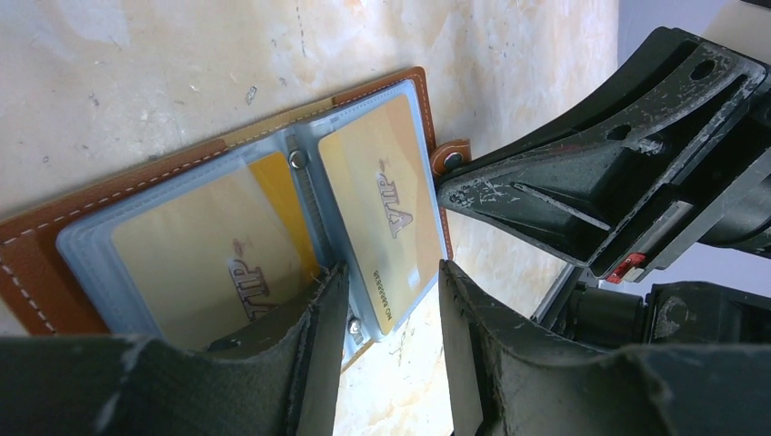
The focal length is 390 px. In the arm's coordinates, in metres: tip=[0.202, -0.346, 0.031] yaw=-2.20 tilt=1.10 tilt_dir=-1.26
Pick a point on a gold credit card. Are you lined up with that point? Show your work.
Gold credit card: pixel (370, 152)
Where the gripper would land if lowered straight down: (379, 266)
Gap right in the image: about -0.007 m
Gap up in the image: about 0.044 m
Image right, in the arm's axes = (cos(yaw), sin(yaw)) = (cos(-2.20), sin(-2.20)) = (-0.589, -0.808)
Image up, in the arm's axes = (-sin(yaw), cos(yaw)) = (0.808, -0.589)
Move = gap right * image right + gap up * image up = -0.007 * (-0.589, -0.808) + 0.044 * (0.808, -0.589) = (0.040, -0.020) m
Goal = tip + move = (0.202, -0.346) + (0.040, -0.020) = (0.242, -0.366) m
Distance to move = sqrt(0.040^2 + (-0.020)^2) = 0.045 m
Lined up (within 0.02 m)? 0.045 >= 0.02, so no
